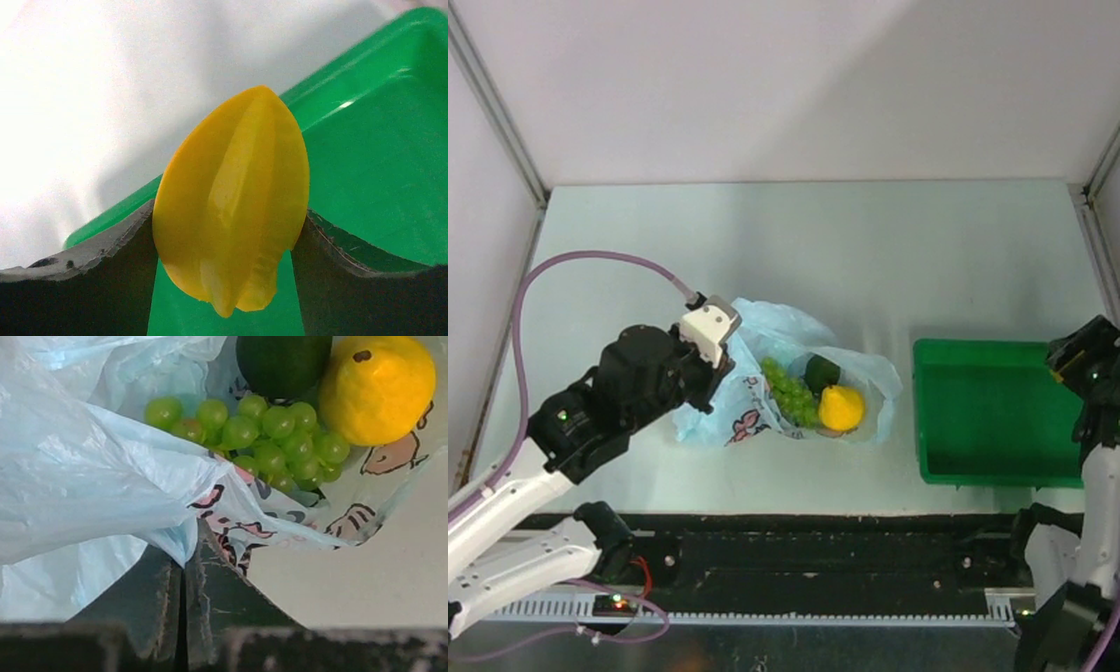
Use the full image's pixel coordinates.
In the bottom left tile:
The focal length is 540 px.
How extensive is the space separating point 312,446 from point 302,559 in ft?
0.263

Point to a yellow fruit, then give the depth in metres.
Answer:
(375,387), 0.306 metres

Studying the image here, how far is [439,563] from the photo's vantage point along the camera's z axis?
36.6 centimetres

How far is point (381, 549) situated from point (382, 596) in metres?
0.031

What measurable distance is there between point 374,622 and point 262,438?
14.2cm

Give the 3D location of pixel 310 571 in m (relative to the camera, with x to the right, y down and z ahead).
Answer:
(0.056, 0.044, 0.365)

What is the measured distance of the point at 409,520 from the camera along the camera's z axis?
1.216 feet

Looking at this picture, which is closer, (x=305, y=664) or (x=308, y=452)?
(x=305, y=664)

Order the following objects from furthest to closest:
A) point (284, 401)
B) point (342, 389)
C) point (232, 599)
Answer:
1. point (284, 401)
2. point (342, 389)
3. point (232, 599)

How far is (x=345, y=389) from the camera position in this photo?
314 mm

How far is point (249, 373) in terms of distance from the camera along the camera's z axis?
337 mm

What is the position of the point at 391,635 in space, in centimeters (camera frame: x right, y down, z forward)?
(1.1, 0.8, 3.5)

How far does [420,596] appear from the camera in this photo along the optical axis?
362 millimetres

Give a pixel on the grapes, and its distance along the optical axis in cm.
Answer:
(261, 434), 31.6 cm

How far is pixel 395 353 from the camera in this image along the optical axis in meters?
0.308

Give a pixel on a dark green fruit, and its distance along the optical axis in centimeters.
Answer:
(284, 343), 31.0 centimeters

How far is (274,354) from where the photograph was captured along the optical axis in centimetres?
31.7

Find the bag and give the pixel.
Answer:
(58, 451)

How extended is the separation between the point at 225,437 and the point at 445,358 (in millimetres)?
185

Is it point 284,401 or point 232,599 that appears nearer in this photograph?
point 232,599

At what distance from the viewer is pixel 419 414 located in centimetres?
34.4
